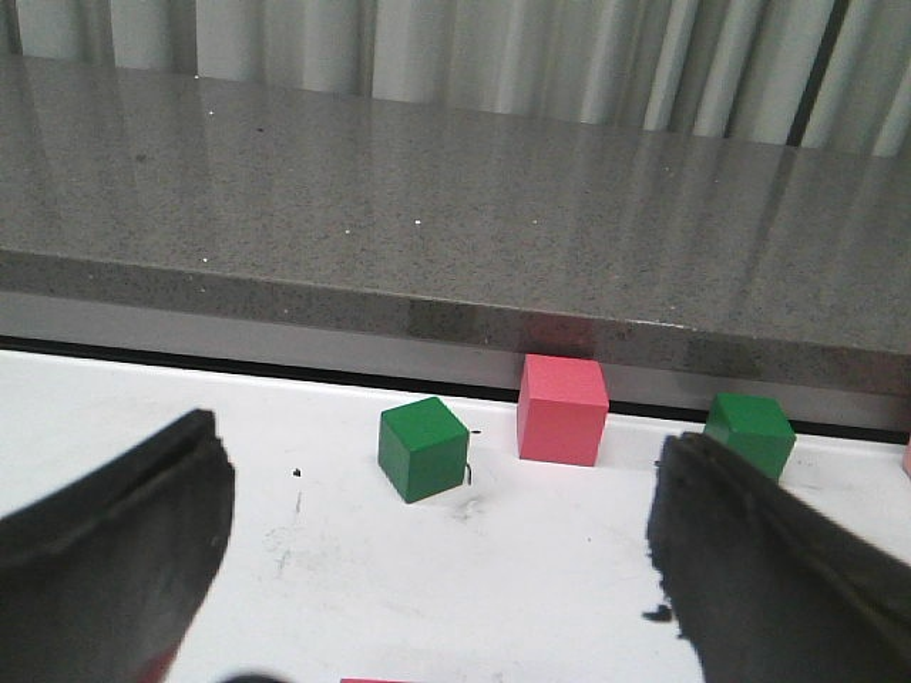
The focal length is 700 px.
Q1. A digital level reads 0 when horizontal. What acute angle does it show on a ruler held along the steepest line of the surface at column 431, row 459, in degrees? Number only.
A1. 89

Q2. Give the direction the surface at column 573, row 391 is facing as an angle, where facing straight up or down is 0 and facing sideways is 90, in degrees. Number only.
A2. 1

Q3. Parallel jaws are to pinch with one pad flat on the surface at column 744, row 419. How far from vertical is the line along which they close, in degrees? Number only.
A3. 3

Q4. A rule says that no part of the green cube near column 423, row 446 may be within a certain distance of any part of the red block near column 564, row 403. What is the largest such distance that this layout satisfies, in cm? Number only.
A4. 5.3

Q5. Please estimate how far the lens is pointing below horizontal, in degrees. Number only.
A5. 33

